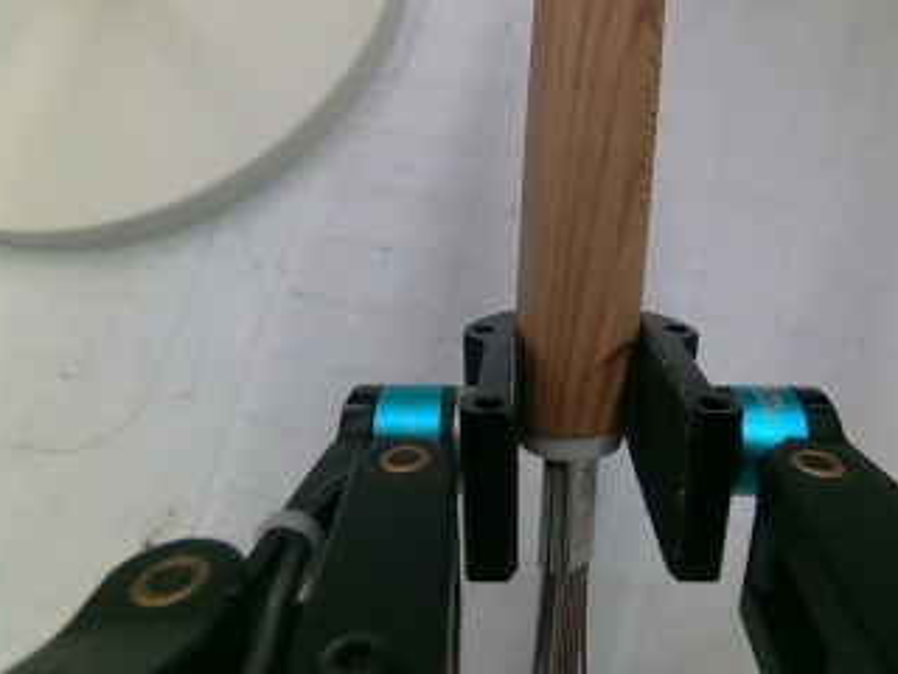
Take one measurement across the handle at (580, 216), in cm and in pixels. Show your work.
Physical size ≈ 1.6 cm
Edge pixels: (523, 213), (646, 221)
Size in pixels = √((646 − 523)² + (221 − 213)²) = 123 px
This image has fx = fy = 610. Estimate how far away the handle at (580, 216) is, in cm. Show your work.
Depth = focal length × physical size / size in pixels = 610 × 1.6 / 123 = 7.9 cm
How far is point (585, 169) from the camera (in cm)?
7.7
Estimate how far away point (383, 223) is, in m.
0.190
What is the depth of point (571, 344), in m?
0.081
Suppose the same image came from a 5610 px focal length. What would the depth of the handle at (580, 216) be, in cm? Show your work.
Depth = focal length × physical size / size in pixels = 5610 × 1.6 / 123 = 73.0 cm
